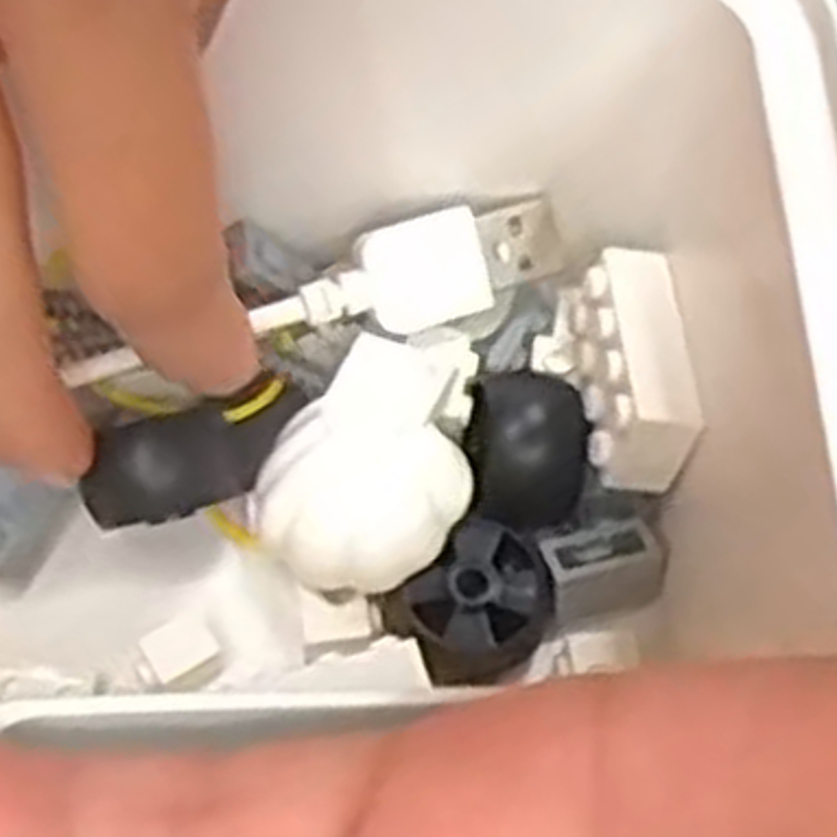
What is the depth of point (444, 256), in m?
0.24
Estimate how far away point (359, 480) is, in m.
0.23
